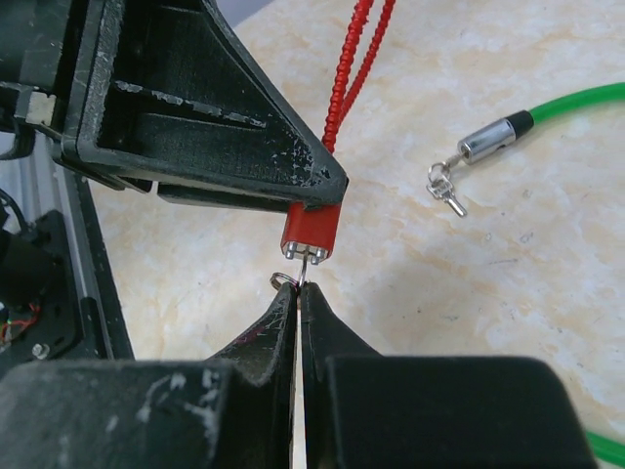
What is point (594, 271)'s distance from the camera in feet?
0.817

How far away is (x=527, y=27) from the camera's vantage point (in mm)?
375

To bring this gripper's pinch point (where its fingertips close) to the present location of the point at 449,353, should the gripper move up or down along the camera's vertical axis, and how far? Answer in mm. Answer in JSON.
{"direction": "down", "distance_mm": 56}

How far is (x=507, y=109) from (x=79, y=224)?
0.472m

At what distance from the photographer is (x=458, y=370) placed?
0.111ft

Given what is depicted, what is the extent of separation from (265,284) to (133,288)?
5.60 inches

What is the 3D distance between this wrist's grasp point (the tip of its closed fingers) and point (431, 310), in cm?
15.3

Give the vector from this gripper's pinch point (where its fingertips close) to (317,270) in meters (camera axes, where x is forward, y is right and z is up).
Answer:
(0.166, 0.008, -0.006)

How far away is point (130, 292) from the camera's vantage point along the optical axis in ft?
1.212

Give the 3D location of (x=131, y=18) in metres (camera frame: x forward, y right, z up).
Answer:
(0.117, -0.056, 0.068)

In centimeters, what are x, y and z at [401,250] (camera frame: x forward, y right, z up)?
(30.0, 7.0, -1.0)

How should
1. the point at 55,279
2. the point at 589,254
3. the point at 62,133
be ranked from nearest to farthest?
the point at 62,133
the point at 589,254
the point at 55,279

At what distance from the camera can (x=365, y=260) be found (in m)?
0.305

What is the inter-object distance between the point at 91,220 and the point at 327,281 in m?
0.313

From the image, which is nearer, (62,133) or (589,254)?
(62,133)

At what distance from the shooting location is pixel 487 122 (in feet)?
1.096

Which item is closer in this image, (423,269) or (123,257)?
(423,269)

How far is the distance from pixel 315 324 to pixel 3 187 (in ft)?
2.060

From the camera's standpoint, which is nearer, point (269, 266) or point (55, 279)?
point (269, 266)

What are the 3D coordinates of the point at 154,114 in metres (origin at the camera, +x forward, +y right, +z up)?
(0.124, -0.051, 0.040)

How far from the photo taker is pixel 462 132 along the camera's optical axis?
337 millimetres

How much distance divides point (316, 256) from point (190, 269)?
24.9 cm

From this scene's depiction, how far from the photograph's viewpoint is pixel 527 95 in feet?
1.099

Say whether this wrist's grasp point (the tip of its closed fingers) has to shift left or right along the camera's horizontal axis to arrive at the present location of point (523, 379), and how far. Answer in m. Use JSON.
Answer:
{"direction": "right", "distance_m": 0.022}

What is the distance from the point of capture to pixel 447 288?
274 mm

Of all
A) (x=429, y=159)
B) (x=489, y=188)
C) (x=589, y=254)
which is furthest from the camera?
(x=429, y=159)

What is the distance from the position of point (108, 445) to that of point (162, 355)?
1.064ft
